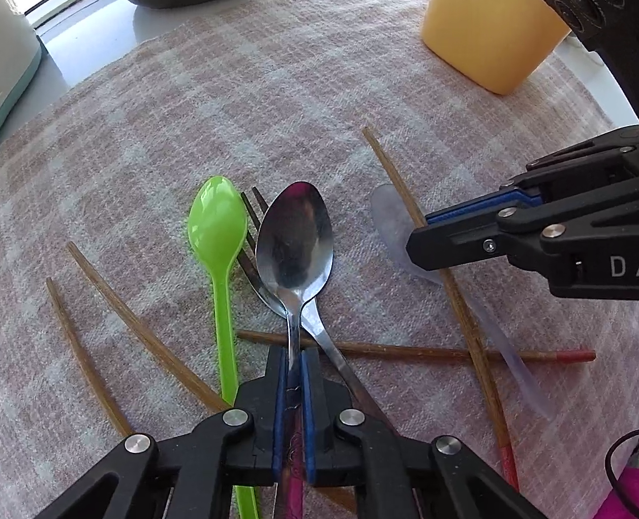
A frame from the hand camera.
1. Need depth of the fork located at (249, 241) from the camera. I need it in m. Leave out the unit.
0.134
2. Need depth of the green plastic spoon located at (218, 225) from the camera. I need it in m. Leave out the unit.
0.119
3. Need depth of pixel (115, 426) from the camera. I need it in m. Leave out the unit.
0.105
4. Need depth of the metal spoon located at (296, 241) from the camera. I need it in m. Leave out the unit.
0.133
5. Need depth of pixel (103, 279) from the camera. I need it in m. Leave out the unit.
0.123
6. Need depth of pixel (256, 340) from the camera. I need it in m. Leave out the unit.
0.126
